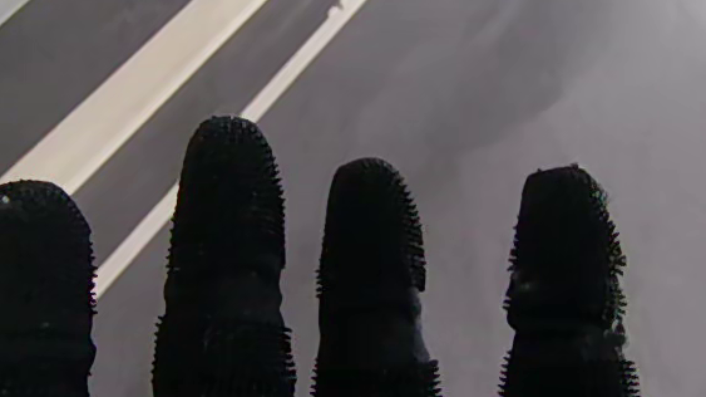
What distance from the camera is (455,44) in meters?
0.653

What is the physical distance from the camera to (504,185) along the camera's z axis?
64.9 centimetres

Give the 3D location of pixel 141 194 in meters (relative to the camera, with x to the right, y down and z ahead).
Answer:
(-0.153, -0.004, 0.501)

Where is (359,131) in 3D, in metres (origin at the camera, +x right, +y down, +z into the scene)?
(0.006, -0.059, 0.594)

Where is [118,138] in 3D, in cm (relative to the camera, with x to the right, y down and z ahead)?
(-17.0, -4.4, 50.1)

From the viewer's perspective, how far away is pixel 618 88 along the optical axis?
730 millimetres

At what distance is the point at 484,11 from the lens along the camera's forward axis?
2.208 ft

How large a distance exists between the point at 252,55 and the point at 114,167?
14.6 cm

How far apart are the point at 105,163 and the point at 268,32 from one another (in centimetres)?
17.5

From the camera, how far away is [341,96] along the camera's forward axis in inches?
23.27

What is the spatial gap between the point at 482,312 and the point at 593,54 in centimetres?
31.2

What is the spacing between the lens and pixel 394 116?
0.611m

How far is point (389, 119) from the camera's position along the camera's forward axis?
60.7cm

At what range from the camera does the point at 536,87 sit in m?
0.684

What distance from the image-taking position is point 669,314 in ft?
2.316

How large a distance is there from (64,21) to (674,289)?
627 mm

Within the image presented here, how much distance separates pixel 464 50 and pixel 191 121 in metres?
0.277

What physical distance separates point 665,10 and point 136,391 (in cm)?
69.1
